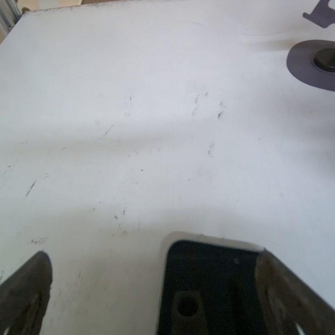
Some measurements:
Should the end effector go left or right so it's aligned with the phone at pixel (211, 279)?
Right
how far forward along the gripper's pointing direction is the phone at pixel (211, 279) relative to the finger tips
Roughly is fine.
2 cm
